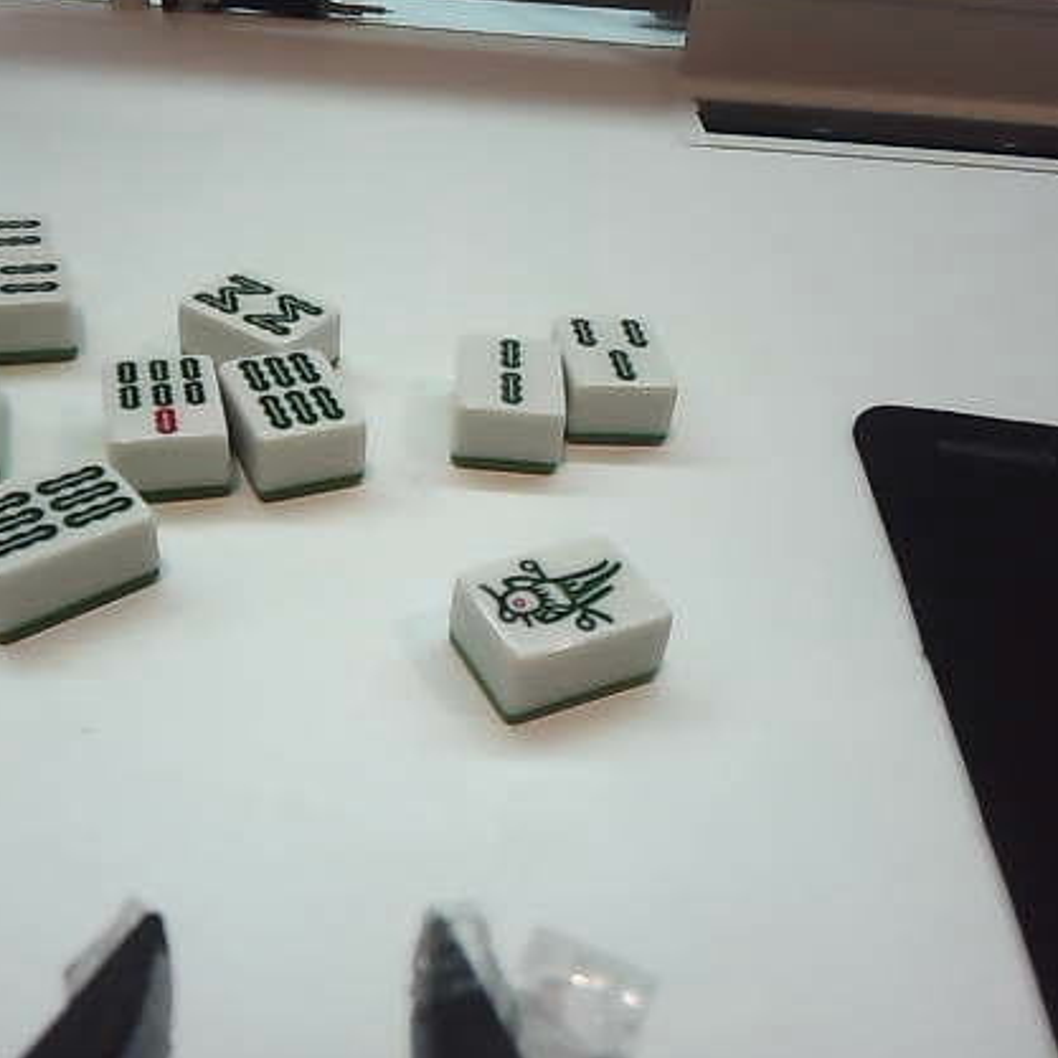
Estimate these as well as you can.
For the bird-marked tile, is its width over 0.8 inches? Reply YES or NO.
YES
